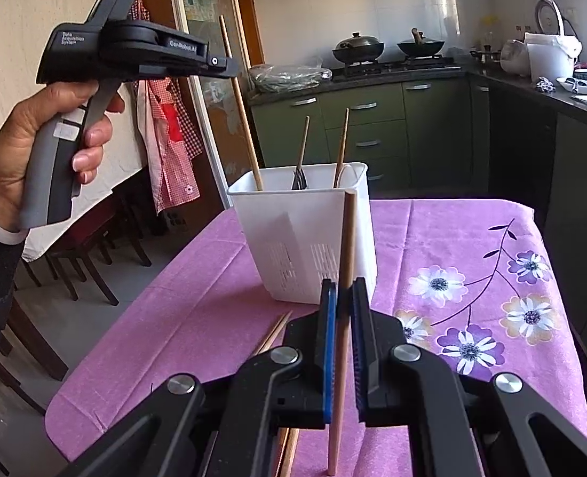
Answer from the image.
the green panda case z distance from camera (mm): Can't see any green panda case.
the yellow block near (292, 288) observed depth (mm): Not found.
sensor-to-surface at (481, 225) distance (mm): 441
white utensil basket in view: YES.
